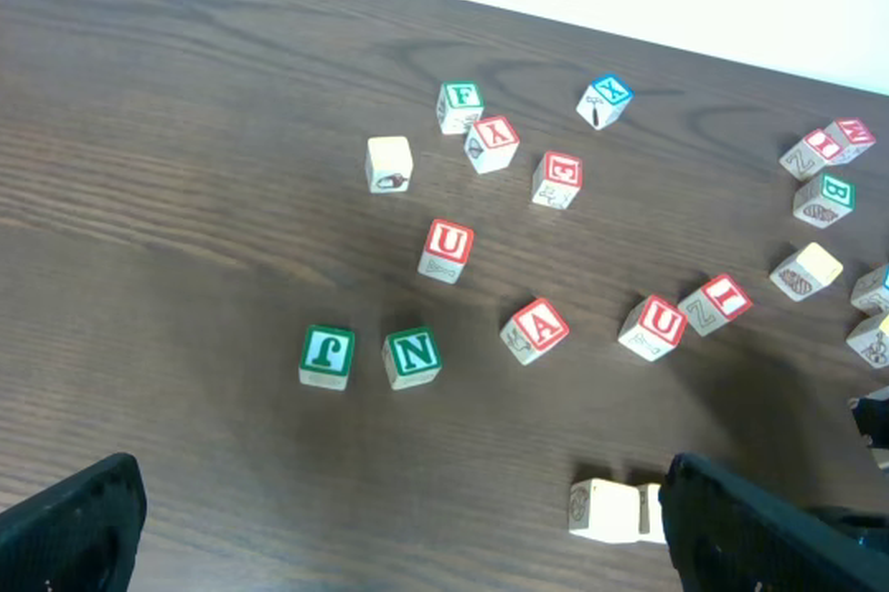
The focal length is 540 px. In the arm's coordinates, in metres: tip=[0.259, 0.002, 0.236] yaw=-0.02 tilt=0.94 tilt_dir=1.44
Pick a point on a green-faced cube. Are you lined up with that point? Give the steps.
Green-faced cube: pixel (325, 360)
Going straight down, the gripper lands at: (332, 544)
Gap right in the picture ≈ -0.011 m
Gap up in the picture ≈ 0.102 m
Picture right, in the arm's axes = (cos(yaw), sin(yaw)) = (cos(-0.02), sin(-0.02)) = (1.000, -0.020)
Picture up, in the arm's axes = (-sin(yaw), cos(yaw)) = (0.020, 1.000)
Move = gap right * picture right + gap up * picture up = -0.011 * (1.000, -0.020) + 0.102 * (0.020, 1.000) = (-0.009, 0.102) m
New position = tip + move = (0.259, 0.002) + (-0.009, 0.102) = (0.250, 0.104) m
Length of the move = sqrt((-0.009)^2 + 0.102^2) = 0.102 m
Lined up (within 0.02 m)? 0.102 >= 0.02, so no
